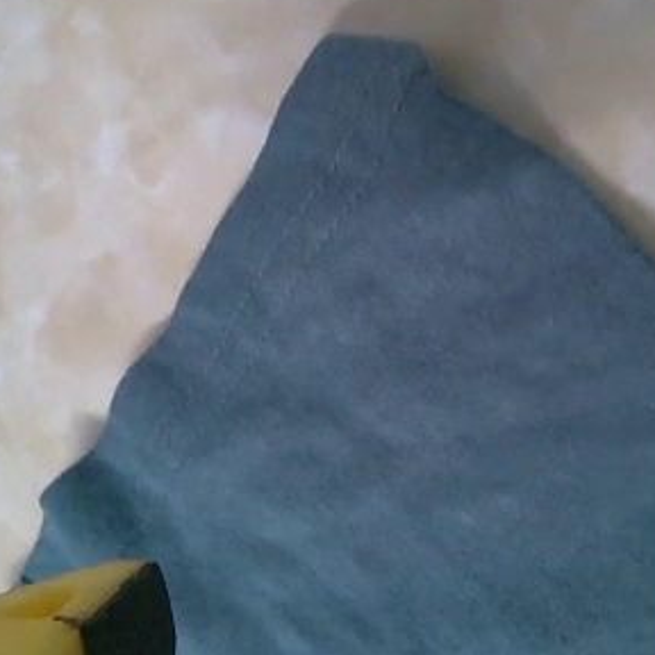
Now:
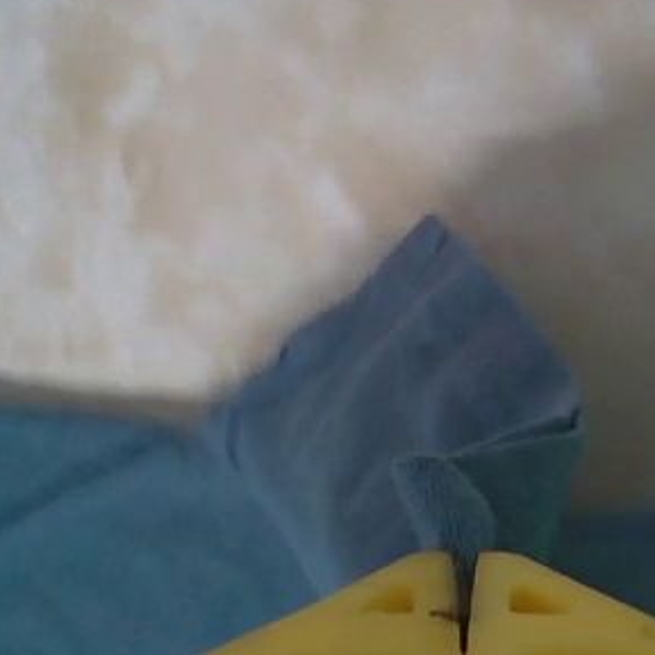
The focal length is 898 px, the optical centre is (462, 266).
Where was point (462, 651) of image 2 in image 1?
on the gripper
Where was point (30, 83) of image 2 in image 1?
out of view
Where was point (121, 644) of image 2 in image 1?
out of view
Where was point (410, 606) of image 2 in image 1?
on the gripper
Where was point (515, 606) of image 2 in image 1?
on the gripper
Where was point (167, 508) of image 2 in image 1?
out of view
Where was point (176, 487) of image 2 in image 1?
out of view
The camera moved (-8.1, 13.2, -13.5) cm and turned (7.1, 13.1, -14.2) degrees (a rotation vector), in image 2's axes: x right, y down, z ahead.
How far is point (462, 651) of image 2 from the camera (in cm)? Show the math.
In image 1: it moves with the camera, so can't triangulate
Depth by eye ≈ 7.2 cm
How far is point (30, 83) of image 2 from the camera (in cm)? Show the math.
In image 1: out of view, so can't triangulate
Depth by eye ≈ 32.9 cm
